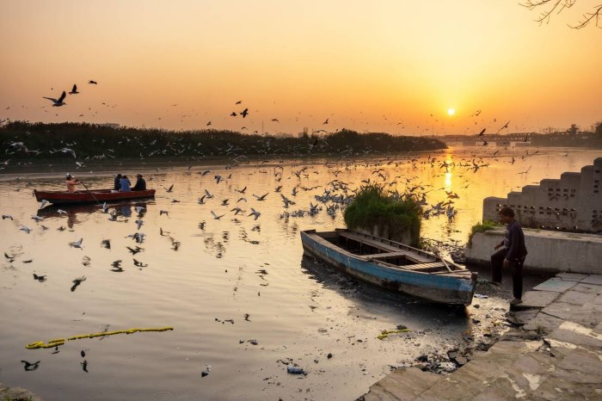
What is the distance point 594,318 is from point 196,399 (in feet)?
26.5

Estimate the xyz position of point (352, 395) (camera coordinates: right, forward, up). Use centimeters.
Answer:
(93, 911, -353)

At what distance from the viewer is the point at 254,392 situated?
30.4 ft

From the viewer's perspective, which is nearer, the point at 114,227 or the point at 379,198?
the point at 379,198

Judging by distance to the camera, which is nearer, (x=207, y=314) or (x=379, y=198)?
(x=207, y=314)

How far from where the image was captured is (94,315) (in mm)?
13617

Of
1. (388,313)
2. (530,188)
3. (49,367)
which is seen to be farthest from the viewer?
(530,188)

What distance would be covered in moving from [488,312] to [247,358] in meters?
6.41

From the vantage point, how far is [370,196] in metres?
21.7

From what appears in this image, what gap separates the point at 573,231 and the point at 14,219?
1167 inches

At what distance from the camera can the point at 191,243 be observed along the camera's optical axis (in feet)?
74.9

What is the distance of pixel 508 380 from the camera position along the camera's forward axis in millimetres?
7688

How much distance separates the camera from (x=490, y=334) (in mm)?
11516

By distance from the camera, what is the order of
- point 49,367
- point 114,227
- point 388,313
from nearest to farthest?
point 49,367
point 388,313
point 114,227

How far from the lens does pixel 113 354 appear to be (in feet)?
36.4

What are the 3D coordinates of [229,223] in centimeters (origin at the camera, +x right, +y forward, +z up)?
(-408, 2853, -129)

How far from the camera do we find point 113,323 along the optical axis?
13016 millimetres

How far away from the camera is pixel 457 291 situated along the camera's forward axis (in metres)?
12.7

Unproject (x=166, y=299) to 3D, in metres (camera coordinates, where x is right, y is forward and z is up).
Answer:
(-3.99, 14.91, -2.92)

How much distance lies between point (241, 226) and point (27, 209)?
1683 cm

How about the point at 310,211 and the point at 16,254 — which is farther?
the point at 310,211

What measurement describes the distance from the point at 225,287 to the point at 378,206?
780 cm

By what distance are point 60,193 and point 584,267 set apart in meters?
30.9
